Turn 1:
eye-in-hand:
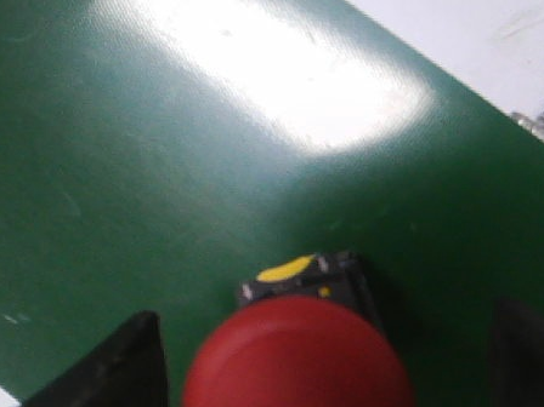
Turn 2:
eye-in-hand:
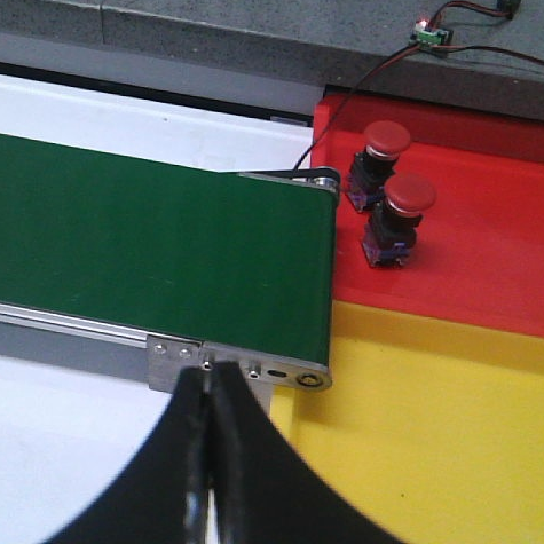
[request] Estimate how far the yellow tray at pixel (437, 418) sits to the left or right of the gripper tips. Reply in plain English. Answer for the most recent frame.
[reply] Around 156mm right.
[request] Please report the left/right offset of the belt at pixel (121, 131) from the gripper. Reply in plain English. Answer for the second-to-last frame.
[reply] Something like 60mm left.
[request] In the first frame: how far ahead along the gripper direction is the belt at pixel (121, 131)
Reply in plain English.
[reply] Looks like 67mm.
